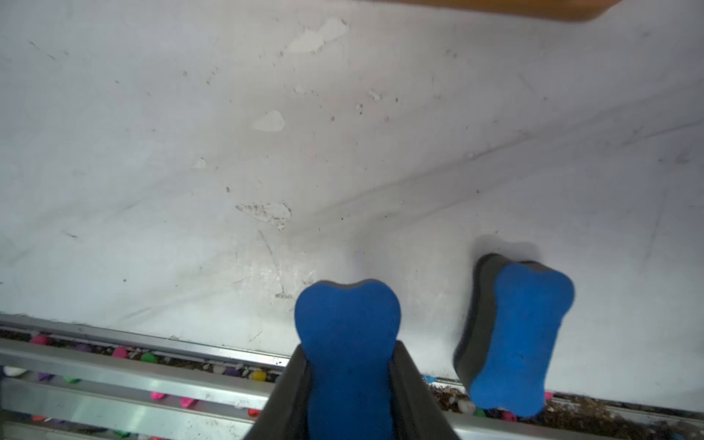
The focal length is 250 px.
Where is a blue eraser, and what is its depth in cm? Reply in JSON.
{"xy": [534, 295], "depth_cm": 11.5}
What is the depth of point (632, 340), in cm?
13.6
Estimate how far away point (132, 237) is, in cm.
14.6
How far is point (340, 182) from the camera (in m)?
0.136
